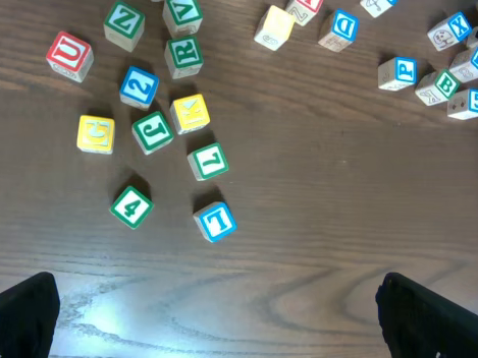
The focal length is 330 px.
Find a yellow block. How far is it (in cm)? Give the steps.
Location: (96, 133)
Endpoints: (94, 152), (98, 117)
Span in the image = sqrt((98 - 94)**2 + (152 - 117)**2) = 35 px
Physical span ~ 3.3 cm
Distance from the camera = focal length * physical span / span in the image = 330 * 3.3 / 35 = 31.1 cm
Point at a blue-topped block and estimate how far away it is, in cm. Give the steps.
Location: (142, 81)
Endpoints: (132, 105), (145, 73)
Span in the image = sqrt((145 - 132)**2 + (105 - 73)**2) = 35 px
Physical span ~ 3.3 cm
Distance from the camera = focal length * physical span / span in the image = 330 * 3.3 / 35 = 31.1 cm
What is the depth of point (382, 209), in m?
0.410
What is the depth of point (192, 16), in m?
0.331
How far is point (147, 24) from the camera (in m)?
0.349
